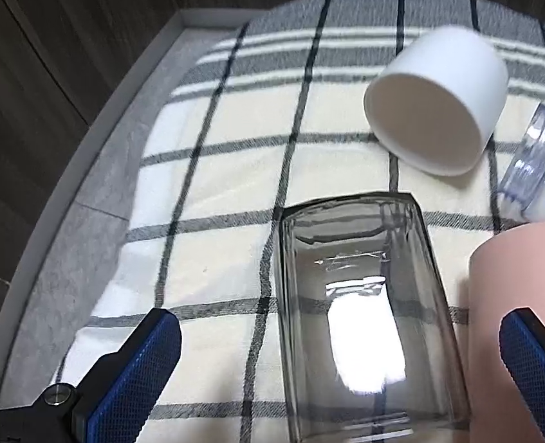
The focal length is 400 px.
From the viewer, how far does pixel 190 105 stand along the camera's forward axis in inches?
10.47

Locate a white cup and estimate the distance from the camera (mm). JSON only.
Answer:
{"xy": [435, 107], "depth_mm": 167}

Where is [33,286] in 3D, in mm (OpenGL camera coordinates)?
(-561, -154, -791)

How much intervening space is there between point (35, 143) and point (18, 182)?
87 mm

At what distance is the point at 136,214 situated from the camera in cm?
23.3

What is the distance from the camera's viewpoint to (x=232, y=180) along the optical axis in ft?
0.754

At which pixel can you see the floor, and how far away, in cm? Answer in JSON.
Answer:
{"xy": [87, 202], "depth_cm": 87.5}

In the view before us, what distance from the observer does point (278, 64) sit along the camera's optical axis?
269 millimetres

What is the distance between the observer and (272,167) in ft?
0.749

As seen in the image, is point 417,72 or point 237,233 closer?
point 417,72

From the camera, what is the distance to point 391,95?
18.1cm

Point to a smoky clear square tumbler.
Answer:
[367, 320]

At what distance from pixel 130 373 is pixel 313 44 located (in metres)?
0.259

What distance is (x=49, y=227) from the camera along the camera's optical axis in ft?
2.659

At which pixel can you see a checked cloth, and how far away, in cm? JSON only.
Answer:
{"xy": [215, 175], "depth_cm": 23.4}

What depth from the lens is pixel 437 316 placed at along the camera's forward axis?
174 millimetres

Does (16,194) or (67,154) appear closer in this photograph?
(16,194)

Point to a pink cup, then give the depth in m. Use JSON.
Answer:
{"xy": [542, 276], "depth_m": 0.119}

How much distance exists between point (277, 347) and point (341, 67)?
188mm

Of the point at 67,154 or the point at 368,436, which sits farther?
the point at 67,154

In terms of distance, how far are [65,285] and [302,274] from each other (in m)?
0.775

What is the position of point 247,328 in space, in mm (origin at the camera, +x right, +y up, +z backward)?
(-13, -53, -190)
